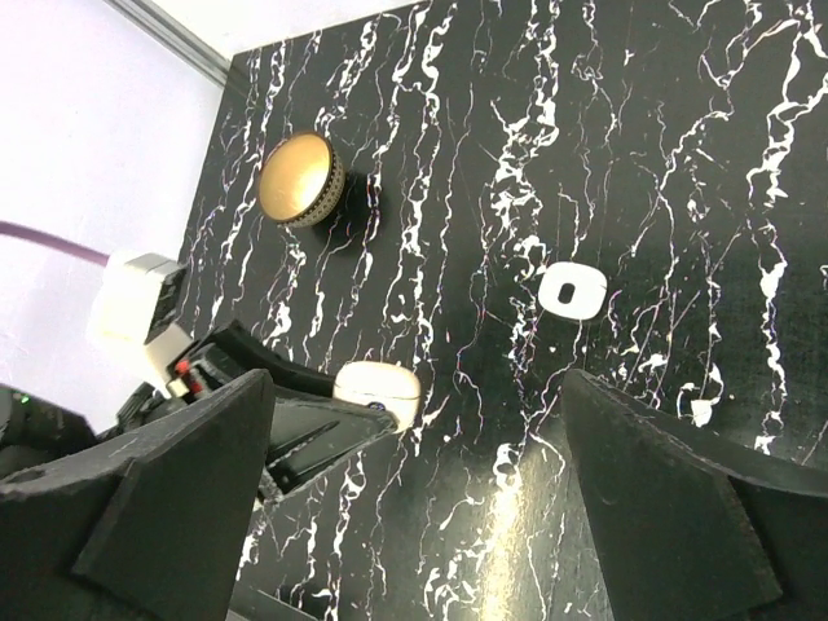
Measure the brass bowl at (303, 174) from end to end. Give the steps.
Real size ≈ 10.6 cm
Opposite edges: (281, 223), (323, 138)
Size in pixels = √((323 − 281)² + (223 − 138)²) = 95 px
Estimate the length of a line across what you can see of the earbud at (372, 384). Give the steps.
Real size ≈ 5.2 cm
Opposite edges: (342, 368), (416, 407)
Size in pixels = √((416 − 342)² + (407 − 368)²) = 84 px
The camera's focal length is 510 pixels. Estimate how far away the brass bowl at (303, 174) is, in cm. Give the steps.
Depth = focal length × real size / size in pixels = 510 × 10.6 / 95 = 56.9 cm
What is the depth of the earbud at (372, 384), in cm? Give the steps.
Depth = focal length × real size / size in pixels = 510 × 5.2 / 84 = 31.6 cm
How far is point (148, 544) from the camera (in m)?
0.08
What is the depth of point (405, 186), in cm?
56.1
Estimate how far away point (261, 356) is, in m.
0.33
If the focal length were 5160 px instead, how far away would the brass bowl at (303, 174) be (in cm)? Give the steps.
Depth = focal length × real size / size in pixels = 5160 × 10.6 / 95 = 575.7 cm
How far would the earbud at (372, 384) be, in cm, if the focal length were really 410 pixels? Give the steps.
Depth = focal length × real size / size in pixels = 410 × 5.2 / 84 = 25.4 cm
